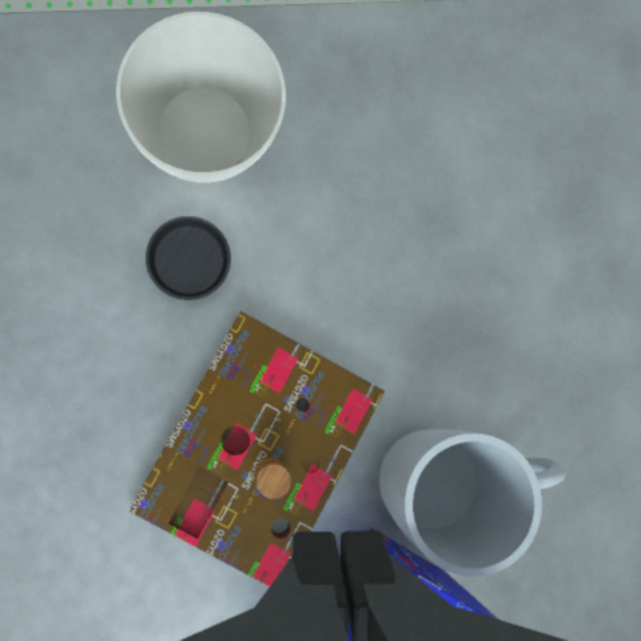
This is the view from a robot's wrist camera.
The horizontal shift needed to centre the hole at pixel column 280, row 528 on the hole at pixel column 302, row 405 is 8.2 cm.
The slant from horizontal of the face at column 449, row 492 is 0 deg.
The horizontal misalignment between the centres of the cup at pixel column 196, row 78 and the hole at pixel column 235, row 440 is 21.1 cm.
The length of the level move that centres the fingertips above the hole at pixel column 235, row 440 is 1.8 cm.
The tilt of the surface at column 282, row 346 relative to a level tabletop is 0 deg.
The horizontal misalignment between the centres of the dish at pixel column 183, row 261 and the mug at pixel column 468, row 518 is 22.5 cm.
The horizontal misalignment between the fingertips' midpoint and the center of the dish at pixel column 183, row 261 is 11.3 cm.
